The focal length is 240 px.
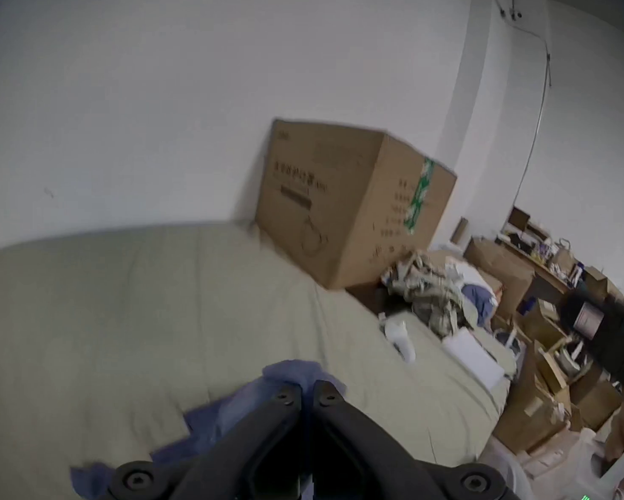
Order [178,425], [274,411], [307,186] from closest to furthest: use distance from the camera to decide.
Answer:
1. [274,411]
2. [178,425]
3. [307,186]

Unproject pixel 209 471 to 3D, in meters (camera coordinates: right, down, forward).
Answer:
(-0.027, 0.057, 0.041)

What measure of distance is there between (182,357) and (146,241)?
0.531 metres

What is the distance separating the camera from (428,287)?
716 millimetres

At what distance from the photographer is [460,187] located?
79.91 inches

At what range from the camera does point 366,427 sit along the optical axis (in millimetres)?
63

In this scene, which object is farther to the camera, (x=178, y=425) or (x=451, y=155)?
(x=451, y=155)

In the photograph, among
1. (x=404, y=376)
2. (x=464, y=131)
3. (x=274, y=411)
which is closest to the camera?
(x=274, y=411)

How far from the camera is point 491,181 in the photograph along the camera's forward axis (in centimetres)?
212.0

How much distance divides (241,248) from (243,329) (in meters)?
0.408

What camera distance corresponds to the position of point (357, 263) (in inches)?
29.22

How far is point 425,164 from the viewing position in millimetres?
700

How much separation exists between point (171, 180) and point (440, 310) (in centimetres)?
107.7

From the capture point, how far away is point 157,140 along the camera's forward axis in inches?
28.69

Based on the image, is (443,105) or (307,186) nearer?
(307,186)

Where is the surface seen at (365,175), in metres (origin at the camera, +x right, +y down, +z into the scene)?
(0.140, -0.197, 0.611)

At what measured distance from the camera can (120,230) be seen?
2.428 feet

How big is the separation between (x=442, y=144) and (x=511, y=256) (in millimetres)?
1063

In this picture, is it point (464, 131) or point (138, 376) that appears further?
point (464, 131)

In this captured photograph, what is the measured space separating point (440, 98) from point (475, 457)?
207.9 centimetres

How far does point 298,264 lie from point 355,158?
15.94 inches

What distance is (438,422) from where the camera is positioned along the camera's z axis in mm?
363

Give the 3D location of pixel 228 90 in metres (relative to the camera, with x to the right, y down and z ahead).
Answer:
(-0.321, -0.640, 0.790)
